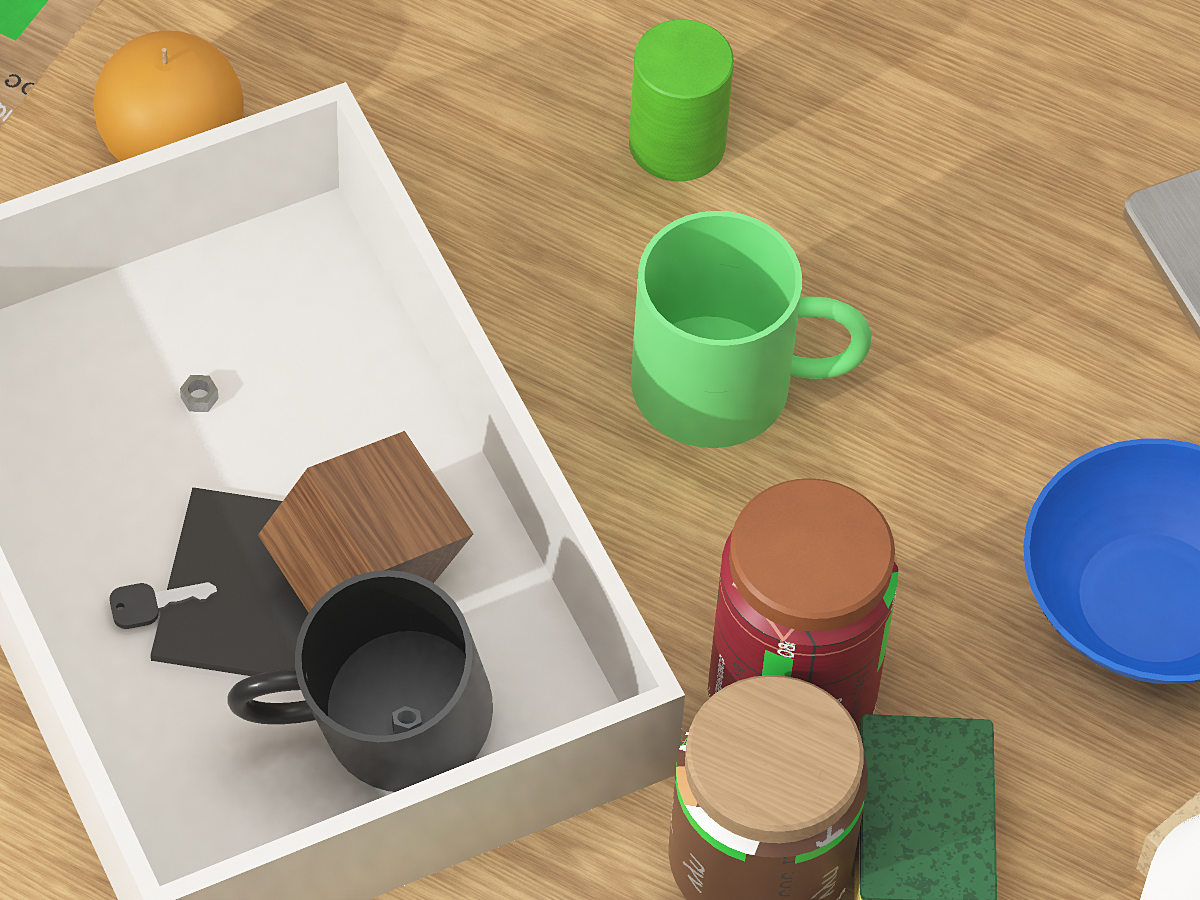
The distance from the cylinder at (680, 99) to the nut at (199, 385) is 28 centimeters.
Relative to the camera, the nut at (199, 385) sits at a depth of 211 centimeters.
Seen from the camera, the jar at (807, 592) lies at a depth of 191 centimeters.
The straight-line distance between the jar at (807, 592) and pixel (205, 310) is 39 centimeters.
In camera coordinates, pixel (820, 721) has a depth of 191 centimeters.
